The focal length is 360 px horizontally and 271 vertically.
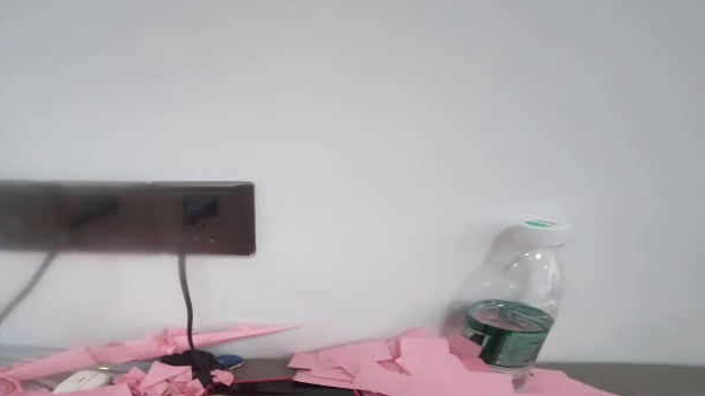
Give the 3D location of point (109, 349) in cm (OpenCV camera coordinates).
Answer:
(-24.1, 19.4, 29.0)

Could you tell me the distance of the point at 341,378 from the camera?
0.329 metres

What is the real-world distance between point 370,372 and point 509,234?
0.679 ft

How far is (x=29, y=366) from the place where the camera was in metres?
0.266

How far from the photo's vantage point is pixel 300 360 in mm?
364

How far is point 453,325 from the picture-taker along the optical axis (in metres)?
0.368

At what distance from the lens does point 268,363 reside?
14.14 inches

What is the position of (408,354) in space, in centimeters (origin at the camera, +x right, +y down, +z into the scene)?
(6.0, 20.2, 34.9)

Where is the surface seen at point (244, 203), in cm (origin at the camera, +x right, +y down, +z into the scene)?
(-8.5, 0.2, 29.5)

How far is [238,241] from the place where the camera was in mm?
302

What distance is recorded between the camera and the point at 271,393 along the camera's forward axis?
13.94 inches

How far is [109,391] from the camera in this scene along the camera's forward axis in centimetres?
25.0

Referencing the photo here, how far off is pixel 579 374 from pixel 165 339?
439 millimetres

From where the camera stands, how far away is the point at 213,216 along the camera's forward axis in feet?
0.962
